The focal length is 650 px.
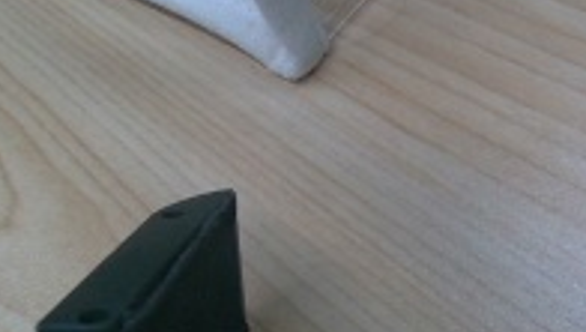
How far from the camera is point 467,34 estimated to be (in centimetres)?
12.8

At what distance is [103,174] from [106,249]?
0.015 metres

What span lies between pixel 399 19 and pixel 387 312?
62 mm

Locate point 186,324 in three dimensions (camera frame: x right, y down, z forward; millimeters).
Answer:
(-11, 17, 73)

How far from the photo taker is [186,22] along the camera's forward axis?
0.140 metres

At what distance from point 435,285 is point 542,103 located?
0.138 ft

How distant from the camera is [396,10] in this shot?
0.438 ft

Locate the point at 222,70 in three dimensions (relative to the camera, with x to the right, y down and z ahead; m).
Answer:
(-0.013, -0.019, 0.132)

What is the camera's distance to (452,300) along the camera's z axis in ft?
0.331

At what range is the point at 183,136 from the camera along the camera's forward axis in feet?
0.412

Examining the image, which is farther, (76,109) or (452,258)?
(76,109)

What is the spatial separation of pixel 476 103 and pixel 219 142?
0.159ft

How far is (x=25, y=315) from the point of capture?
0.112 metres

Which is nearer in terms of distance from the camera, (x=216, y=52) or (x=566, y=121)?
(x=566, y=121)

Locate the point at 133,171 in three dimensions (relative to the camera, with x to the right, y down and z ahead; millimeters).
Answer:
(-28, 1, 124)

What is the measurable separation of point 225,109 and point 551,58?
2.52 inches

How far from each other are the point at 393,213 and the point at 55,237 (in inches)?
2.27

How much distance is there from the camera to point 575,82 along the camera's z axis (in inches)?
4.64

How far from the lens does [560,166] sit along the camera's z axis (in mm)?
110

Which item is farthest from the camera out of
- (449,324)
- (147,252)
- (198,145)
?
(198,145)

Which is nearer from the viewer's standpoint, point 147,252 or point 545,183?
point 147,252

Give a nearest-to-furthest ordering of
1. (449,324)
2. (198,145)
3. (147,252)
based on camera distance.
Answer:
(147,252) < (449,324) < (198,145)

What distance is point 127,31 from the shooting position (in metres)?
0.141
